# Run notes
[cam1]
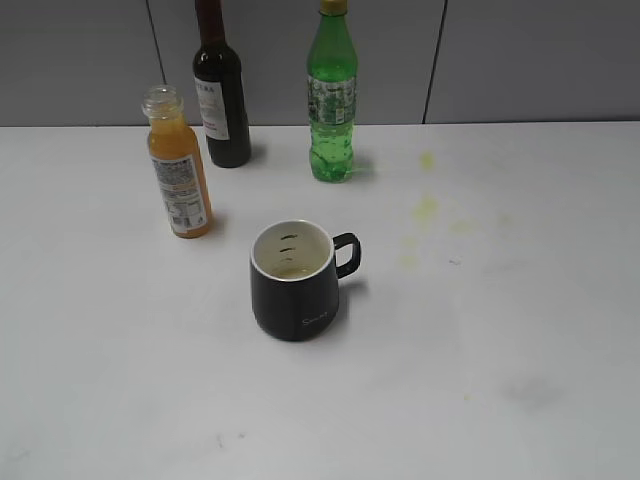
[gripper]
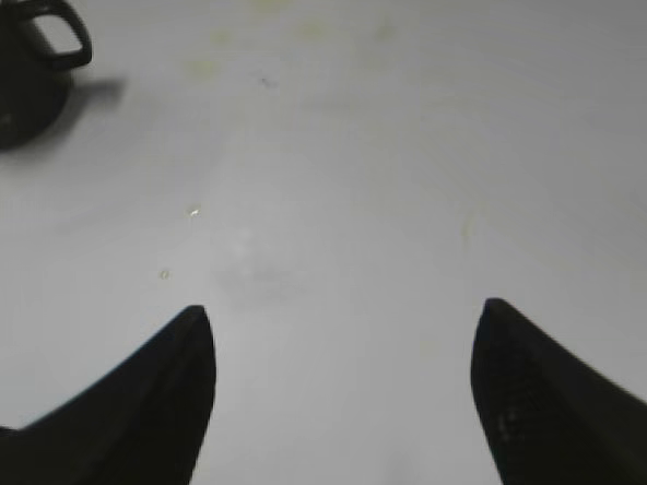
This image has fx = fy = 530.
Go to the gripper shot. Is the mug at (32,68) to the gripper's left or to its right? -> Left.
